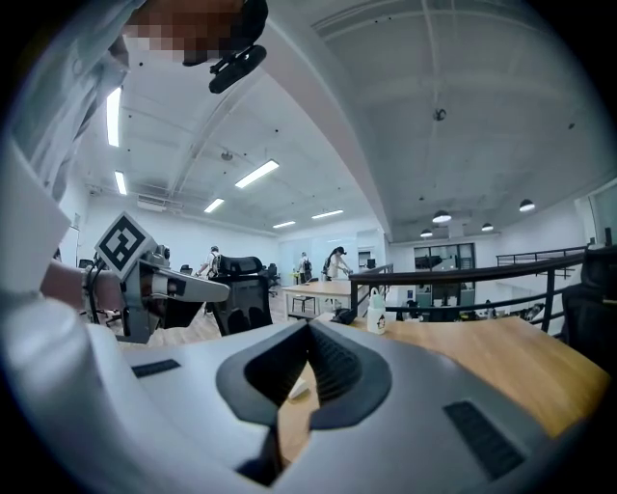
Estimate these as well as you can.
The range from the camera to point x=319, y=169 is 3.699 m.
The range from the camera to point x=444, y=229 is 4.979 m.
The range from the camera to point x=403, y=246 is 5.932 m.
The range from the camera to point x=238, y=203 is 4.970 m.
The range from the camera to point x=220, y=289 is 0.178 m.
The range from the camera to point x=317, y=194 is 4.997 m.
